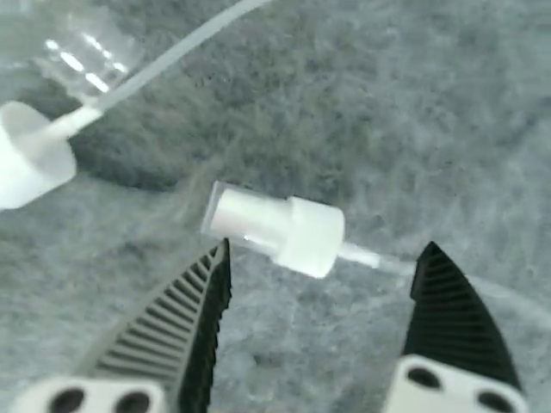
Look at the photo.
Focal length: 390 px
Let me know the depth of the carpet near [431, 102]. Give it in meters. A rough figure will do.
Close to 0.12 meters.

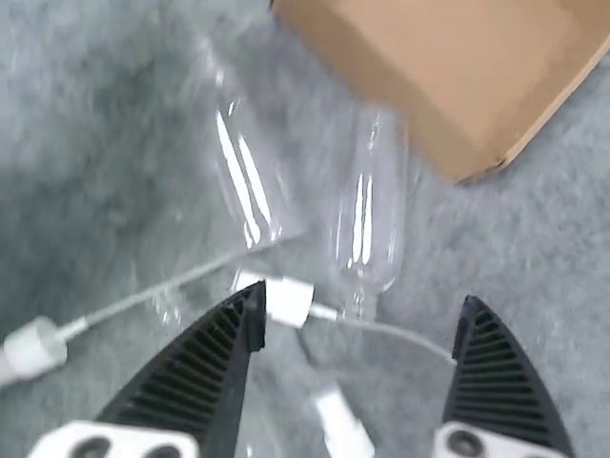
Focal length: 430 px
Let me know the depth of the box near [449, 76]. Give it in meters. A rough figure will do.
Close to 0.27 meters.

